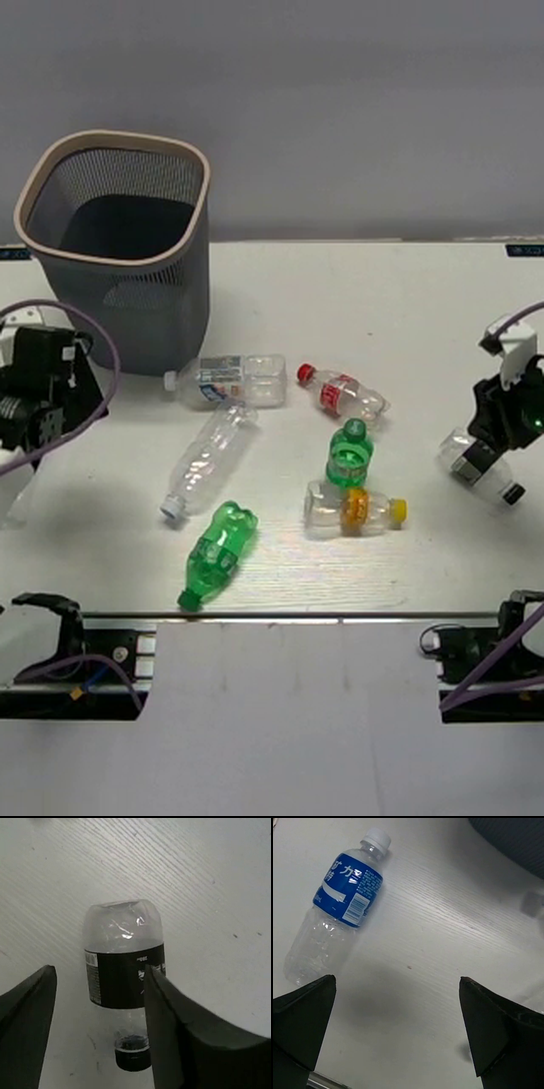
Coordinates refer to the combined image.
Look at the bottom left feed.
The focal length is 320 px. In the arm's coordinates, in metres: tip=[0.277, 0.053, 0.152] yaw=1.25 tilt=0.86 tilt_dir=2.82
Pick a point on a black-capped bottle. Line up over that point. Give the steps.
Black-capped bottle: at (122, 953)
Where the gripper would land: (104, 956)
Gap right in the image ~ 0.013 m
Gap up in the image ~ 0.002 m
Image right, in the arm's axes = (cos(yaw), sin(yaw)) = (cos(1.25), sin(1.25)) = (0.315, 0.949)
Image up, in the arm's axes = (-sin(yaw), cos(yaw)) = (-0.949, 0.315)
Move = gap right * image right + gap up * image up = 0.013 * (0.315, 0.949) + 0.002 * (-0.949, 0.315) = (0.002, 0.013) m
Target = tip + move = (0.277, 0.053) + (0.002, 0.013) = (0.279, 0.066) m
Distance to move = sqrt(0.002**2 + 0.013**2) = 0.013 m
Lined up already (within 0.02 m)? 0.013 < 0.02, so yes
